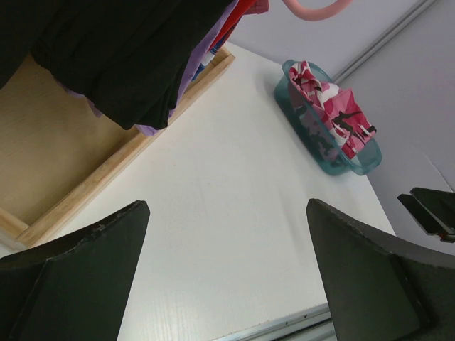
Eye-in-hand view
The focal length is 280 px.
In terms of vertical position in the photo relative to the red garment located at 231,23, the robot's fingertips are further down.
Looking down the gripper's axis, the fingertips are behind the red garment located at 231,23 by 173 mm.
